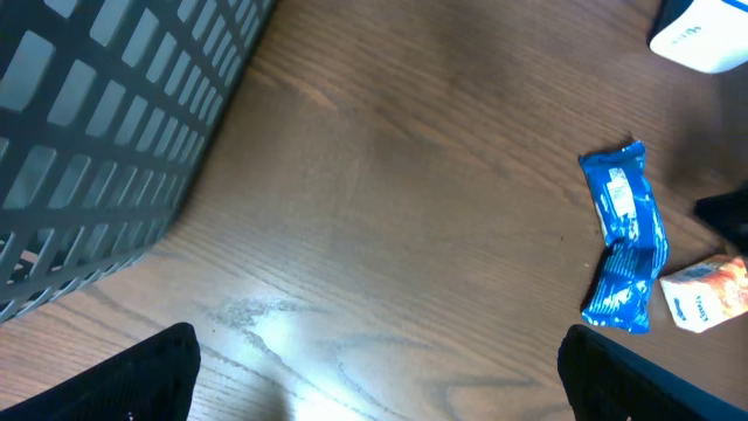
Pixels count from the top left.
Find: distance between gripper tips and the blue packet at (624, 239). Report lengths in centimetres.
approx. 38.0 centimeters
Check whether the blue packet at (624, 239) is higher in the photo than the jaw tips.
yes
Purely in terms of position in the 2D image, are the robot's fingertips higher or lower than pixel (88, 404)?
higher
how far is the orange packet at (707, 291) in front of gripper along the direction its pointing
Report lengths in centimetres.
approx. 22.4 centimeters
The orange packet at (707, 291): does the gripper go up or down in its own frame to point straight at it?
down
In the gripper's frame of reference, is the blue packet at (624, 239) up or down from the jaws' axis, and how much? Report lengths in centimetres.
12.0 centimeters down
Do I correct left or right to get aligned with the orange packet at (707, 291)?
right
